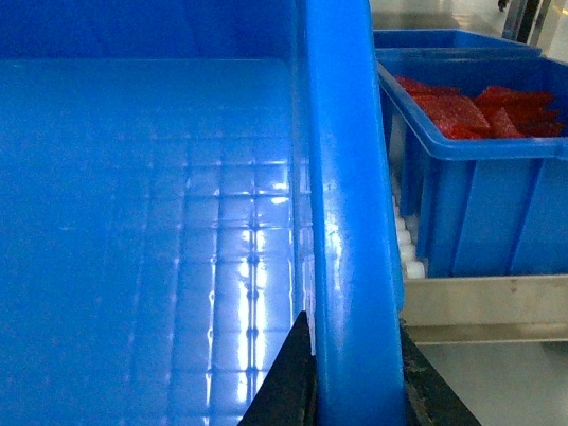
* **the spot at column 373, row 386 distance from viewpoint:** 3 inches
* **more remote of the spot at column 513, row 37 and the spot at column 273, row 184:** the spot at column 513, row 37
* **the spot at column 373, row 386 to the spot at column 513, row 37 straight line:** 48 inches
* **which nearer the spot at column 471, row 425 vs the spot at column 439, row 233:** the spot at column 471, row 425
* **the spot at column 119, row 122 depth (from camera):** 11 inches
